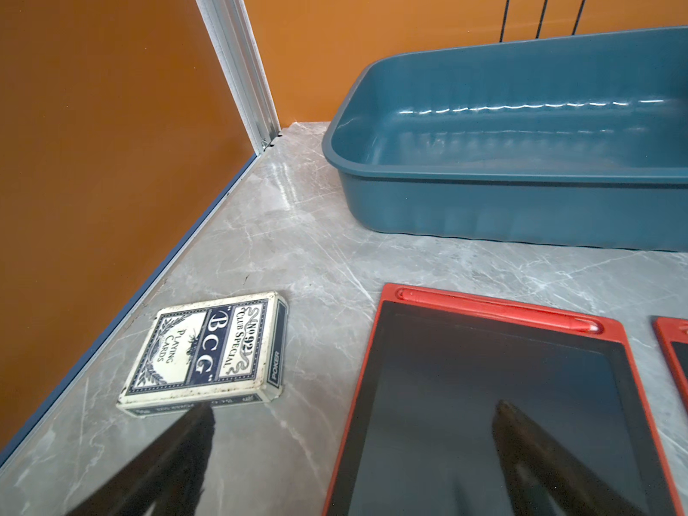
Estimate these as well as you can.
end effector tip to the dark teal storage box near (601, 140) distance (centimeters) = 35.4
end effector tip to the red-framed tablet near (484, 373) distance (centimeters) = 10.3
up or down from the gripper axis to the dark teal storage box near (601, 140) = up
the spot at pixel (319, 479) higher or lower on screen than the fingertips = lower
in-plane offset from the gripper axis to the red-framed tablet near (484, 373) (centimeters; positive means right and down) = (7.5, 4.4)
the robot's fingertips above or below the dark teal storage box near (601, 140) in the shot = below
